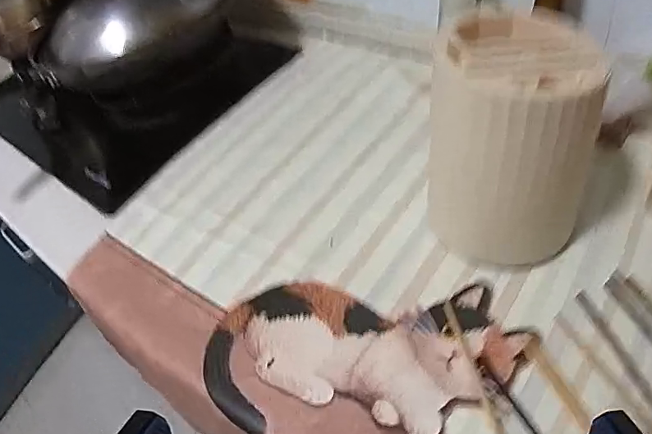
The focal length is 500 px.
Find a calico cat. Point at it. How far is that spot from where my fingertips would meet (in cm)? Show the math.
Where the fingertips would meet: at (376, 398), depth ≈ 13.1 cm
Calico cat: at (312, 338), depth ≈ 45.1 cm
Forward = object depth − fingertip depth = 45.1 − 13.1 = 32.0 cm
Right of the fingertips ≈ -5.9 cm
Down from the fingertips ≈ 3.0 cm
Distance = √(forward² + right² + down²) = √(32.0² + (-5.9)² + 3.0²) = 32.7 cm
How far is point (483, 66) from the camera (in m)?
0.346
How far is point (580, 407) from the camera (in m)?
0.392
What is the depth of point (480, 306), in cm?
45.8
